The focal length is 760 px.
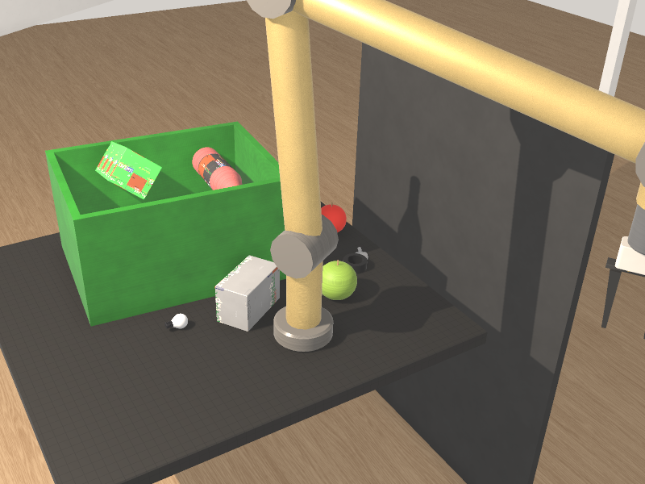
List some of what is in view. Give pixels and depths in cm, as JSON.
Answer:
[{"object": "bottle", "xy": [215, 169], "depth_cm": 150.7}]

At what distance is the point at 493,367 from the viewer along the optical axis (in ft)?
5.70

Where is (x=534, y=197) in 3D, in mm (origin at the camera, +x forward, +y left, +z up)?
(1488, -419, 88)

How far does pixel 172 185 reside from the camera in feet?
5.32

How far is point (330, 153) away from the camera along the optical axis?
12.110 feet

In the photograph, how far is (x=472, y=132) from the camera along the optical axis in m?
1.59

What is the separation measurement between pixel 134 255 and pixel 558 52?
4.56 m

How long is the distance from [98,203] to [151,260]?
28.9 cm

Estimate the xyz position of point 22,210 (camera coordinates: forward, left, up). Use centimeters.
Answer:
(312.8, 124.4, 13.2)

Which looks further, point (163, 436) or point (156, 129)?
point (156, 129)

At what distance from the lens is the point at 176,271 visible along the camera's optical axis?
138.7cm

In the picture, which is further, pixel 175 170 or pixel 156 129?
pixel 156 129

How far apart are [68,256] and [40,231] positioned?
1.60 m

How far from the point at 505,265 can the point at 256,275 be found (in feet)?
1.85

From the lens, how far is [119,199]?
1.58 metres

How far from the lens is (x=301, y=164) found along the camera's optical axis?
1.16 metres

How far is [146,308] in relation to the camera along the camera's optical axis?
1397 mm

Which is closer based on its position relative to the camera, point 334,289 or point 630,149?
point 630,149
